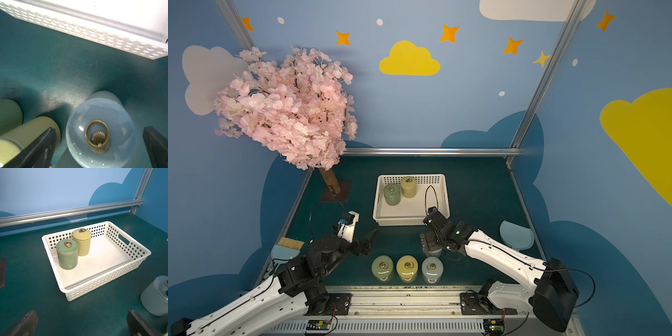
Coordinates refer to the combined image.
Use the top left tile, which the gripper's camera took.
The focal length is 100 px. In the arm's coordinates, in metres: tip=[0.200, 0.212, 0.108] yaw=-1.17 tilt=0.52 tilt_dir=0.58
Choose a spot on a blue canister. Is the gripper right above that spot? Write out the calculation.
Blue canister: pixel (98, 111)
Going straight down, the gripper lands at: (98, 134)
Gap right in the picture ~ 0.000 m
Gap up in the picture ~ 0.020 m
Picture right, in the arm's axes = (cos(yaw), sin(yaw)) = (cos(-1.17), sin(-1.17)) = (0.390, -0.921)
Picture up, in the arm's axes = (-sin(yaw), cos(yaw)) = (0.921, 0.390)
Move = gap right * picture right + gap up * picture up = 0.000 * (0.390, -0.921) + 0.020 * (0.921, 0.390) = (0.018, 0.008) m
Goal = tip + move = (0.200, 0.212) + (0.018, 0.008) = (0.218, 0.220) m
Distance to move = sqrt(0.018**2 + 0.008**2) = 0.01970 m
Lined up (within 0.02 m)? 0.01970 < 0.02, so yes
